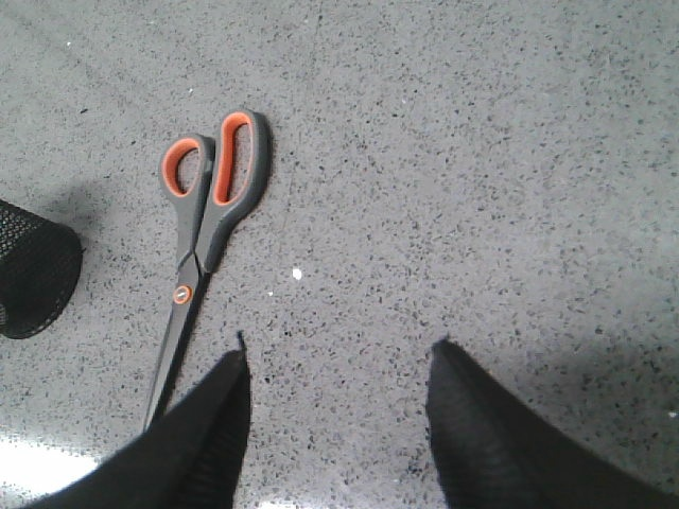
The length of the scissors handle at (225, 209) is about 8.6 cm.
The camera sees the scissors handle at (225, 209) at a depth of 29.9 cm.
